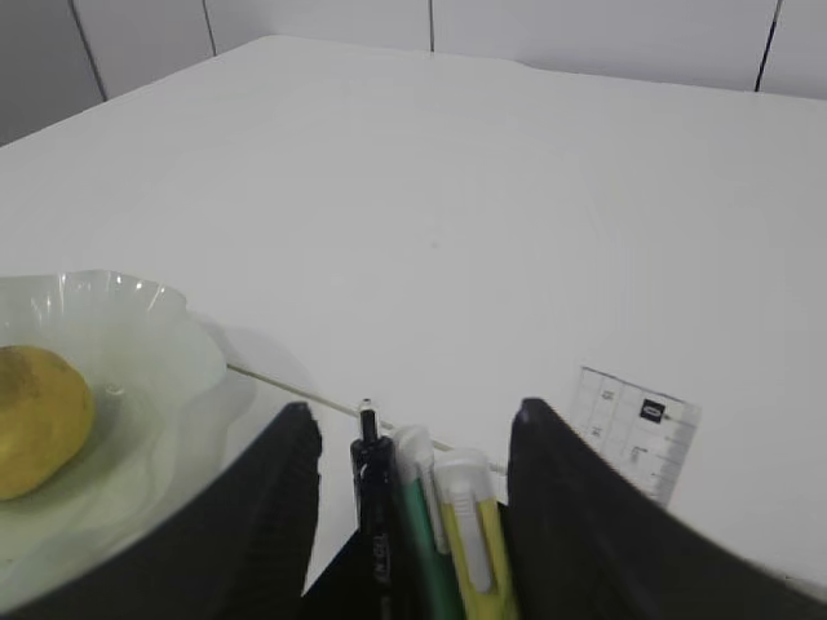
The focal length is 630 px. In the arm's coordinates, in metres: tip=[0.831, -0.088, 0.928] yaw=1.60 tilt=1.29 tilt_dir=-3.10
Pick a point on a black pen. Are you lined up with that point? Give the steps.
Black pen: pixel (375, 490)
Spot straight below the gripper: (416, 599)
Gap right in the picture ~ -0.009 m
Gap up in the picture ~ 0.017 m
Picture right, in the arm's axes = (cos(yaw), sin(yaw)) = (cos(1.60), sin(1.60)) = (-0.029, 1.000)
Picture up, in the arm's axes = (-sin(yaw), cos(yaw)) = (-1.000, -0.029)
Move = gap right * picture right + gap up * picture up = -0.009 * (-0.029, 1.000) + 0.017 * (-1.000, -0.029) = (-0.017, -0.009) m
New position = tip + move = (0.831, -0.088) + (-0.017, -0.009) = (0.814, -0.097) m
Length of the move = sqrt((-0.017)**2 + (-0.009)**2) = 0.019 m
Lined up (within 0.02 m)? 0.019 < 0.02, so yes
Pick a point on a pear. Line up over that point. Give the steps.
Pear: pixel (40, 419)
Spot straight below the gripper: (416, 599)
Gap right in the picture ~ -0.172 m
Gap up in the picture ~ 0.114 m
Picture right, in the arm's axes = (cos(yaw), sin(yaw)) = (cos(1.60), sin(1.60)) = (-0.029, 1.000)
Picture up, in the arm's axes = (-sin(yaw), cos(yaw)) = (-1.000, -0.029)
Move = gap right * picture right + gap up * picture up = -0.172 * (-0.029, 1.000) + 0.114 * (-1.000, -0.029) = (-0.109, -0.175) m
New position = tip + move = (0.831, -0.088) + (-0.109, -0.175) = (0.722, -0.263) m
Length of the move = sqrt((-0.109)**2 + (-0.175)**2) = 0.206 m
Lined up to begin with (within 0.02 m)? 0.206 >= 0.02, so no
